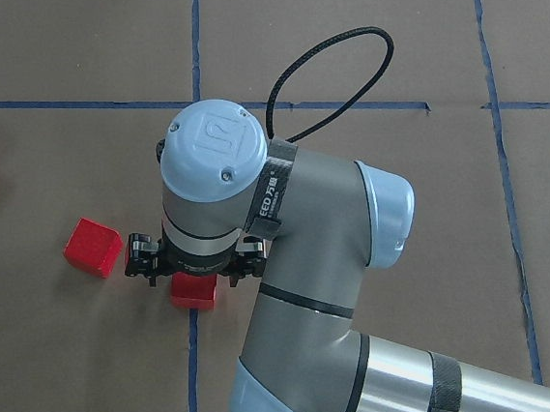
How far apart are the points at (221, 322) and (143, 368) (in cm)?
10.5
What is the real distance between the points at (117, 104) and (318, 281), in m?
0.48
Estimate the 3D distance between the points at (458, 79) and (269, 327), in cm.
56.5
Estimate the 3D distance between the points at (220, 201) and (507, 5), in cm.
66.8
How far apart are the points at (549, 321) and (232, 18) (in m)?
0.56
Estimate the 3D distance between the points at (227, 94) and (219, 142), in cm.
42.4
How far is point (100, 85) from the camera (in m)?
0.91
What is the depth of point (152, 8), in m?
0.95
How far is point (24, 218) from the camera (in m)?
0.84
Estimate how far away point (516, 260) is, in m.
0.82
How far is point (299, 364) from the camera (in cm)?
49.1
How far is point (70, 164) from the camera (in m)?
0.87
